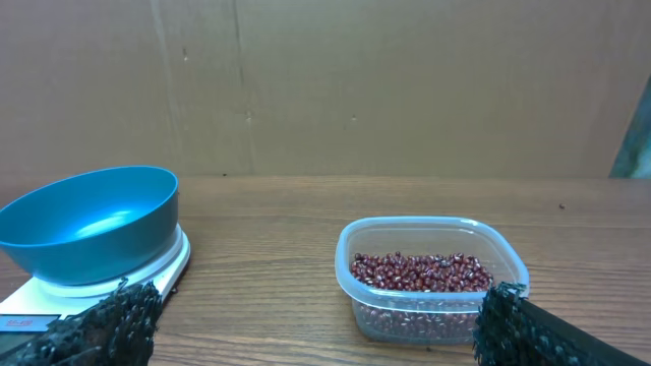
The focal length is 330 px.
Input: quick one: does the scale at column 46, row 301 have to move left or right to line up with the gripper?
Output: Right
Input: in the photo, does the bowl at column 96, row 203 have to go down or up to get to the scale at column 46, row 301?
Output: Down
Input: From the gripper, is the bowl at column 96, row 203 toward the left or right edge of the image?
Output: Left
